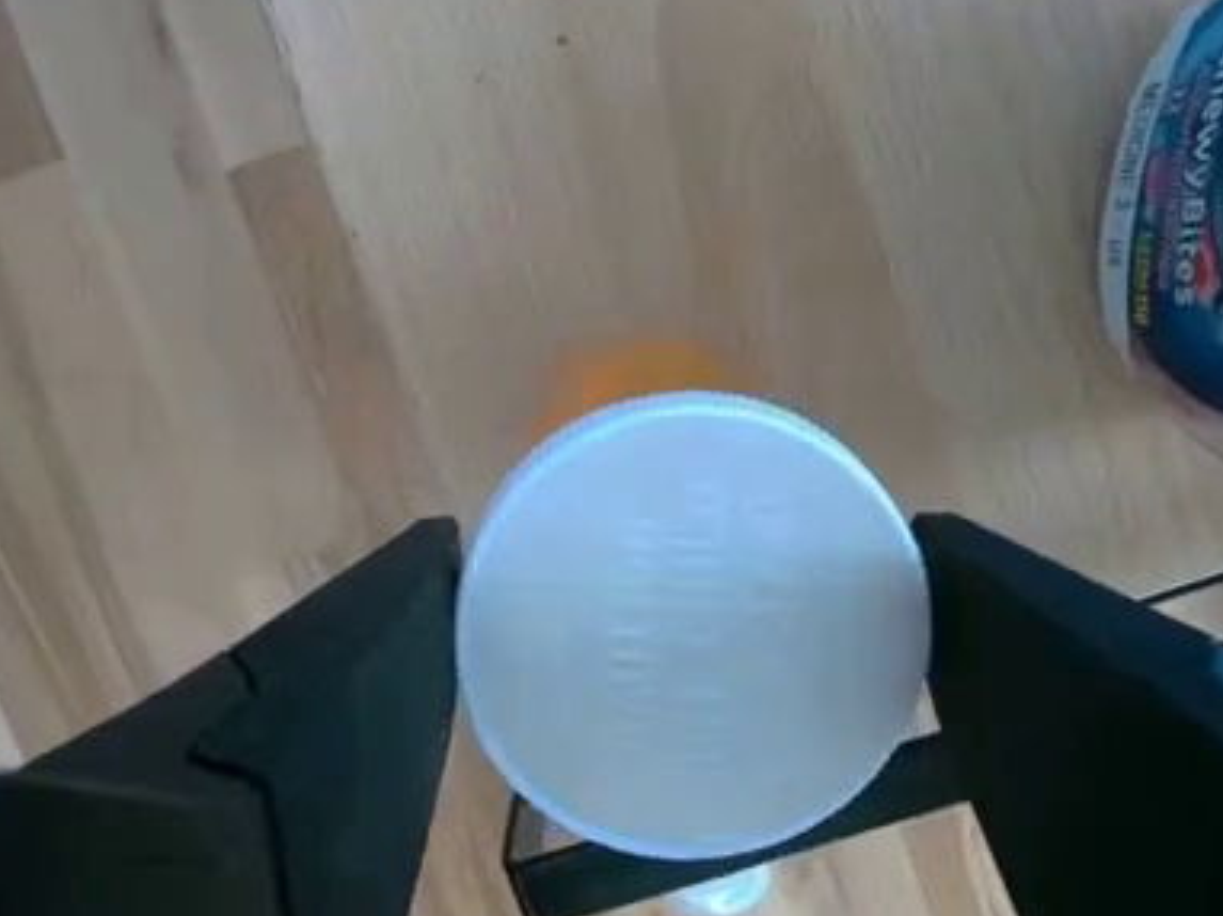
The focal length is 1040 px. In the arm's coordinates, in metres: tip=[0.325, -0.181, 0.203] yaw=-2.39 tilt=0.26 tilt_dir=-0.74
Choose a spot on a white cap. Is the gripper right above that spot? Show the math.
White cap: pixel (693, 635)
Spot straight below the gripper: (703, 555)
Error right in the image: about -0.002 m
Error up in the image: about -0.004 m
Image right, in the arm's axes = (cos(yaw), sin(yaw)) = (cos(-2.39), sin(-2.39)) = (-0.731, -0.683)
Image up, in the arm's axes = (-sin(yaw), cos(yaw)) = (0.683, -0.731)
Move = error right * image right + error up * image up = -0.002 * (-0.731, -0.683) + (-0.004) * (0.683, -0.731) = (-0.001, 0.004) m
New position = tip + move = (0.325, -0.181) + (-0.001, 0.004) = (0.324, -0.177) m
Distance to move = sqrt((-0.001)^2 + 0.004^2) = 0.004 m
Lined up (within 0.02 m)? 0.004 < 0.02, so yes
